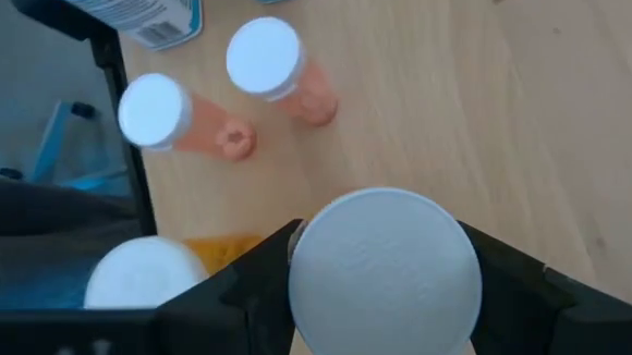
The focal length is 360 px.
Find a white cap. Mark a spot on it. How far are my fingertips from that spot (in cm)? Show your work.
Where the fingertips would meet: at (380, 231), depth ≈ 10.9 cm
White cap: at (150, 269), depth ≈ 11.7 cm
Forward = object depth − fingertip depth = 11.7 − 10.9 = 0.8 cm
Right of the fingertips ≈ -7.6 cm
Down from the fingertips ≈ 1.4 cm
Total distance = √(forward² + right² + down²) = √(0.8² + (-7.6)² + 1.4²) = 7.8 cm
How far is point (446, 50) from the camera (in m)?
0.17
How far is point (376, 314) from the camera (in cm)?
7.9
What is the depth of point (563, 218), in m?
0.15
